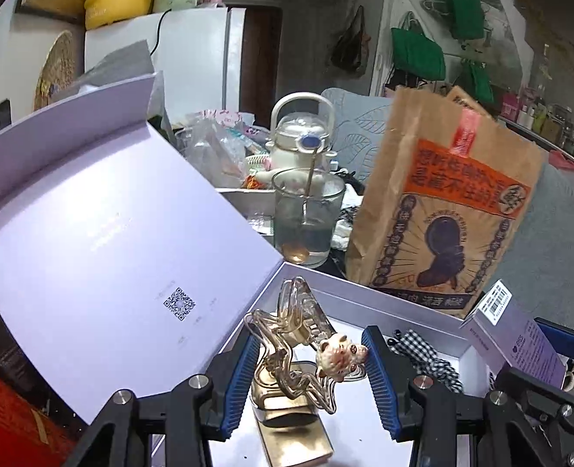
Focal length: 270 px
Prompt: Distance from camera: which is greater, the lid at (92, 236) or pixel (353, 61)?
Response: pixel (353, 61)

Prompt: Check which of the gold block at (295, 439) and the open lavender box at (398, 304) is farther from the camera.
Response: the open lavender box

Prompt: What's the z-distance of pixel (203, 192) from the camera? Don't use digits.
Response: twenty-five centimetres

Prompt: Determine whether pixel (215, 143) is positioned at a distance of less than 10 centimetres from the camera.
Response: nope

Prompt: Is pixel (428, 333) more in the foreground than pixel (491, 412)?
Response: nope

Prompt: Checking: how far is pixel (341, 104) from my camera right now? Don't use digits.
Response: seventy-one centimetres

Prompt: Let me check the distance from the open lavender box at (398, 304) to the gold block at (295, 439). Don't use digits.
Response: sixteen centimetres

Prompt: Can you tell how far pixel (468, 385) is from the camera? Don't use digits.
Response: eighteen centimetres

